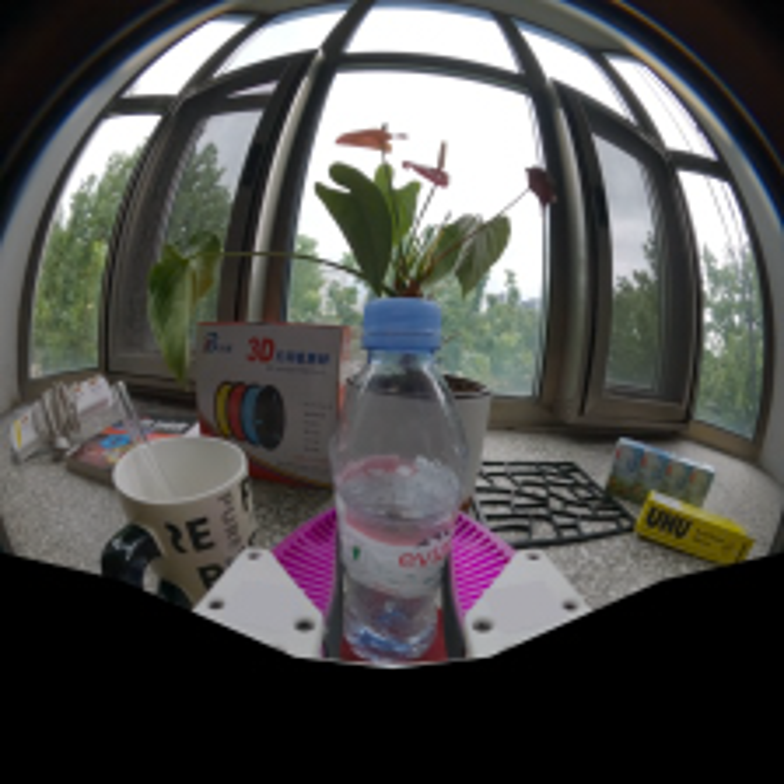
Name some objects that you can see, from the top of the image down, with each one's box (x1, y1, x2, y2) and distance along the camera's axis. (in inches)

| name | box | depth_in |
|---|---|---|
| potted plant | [147, 126, 556, 476] | 12.1 |
| 3D printer filament box | [196, 322, 350, 486] | 13.9 |
| white flower pot | [346, 374, 494, 511] | 11.5 |
| white mug | [102, 438, 256, 609] | 4.3 |
| black lattice mat | [472, 462, 634, 550] | 14.1 |

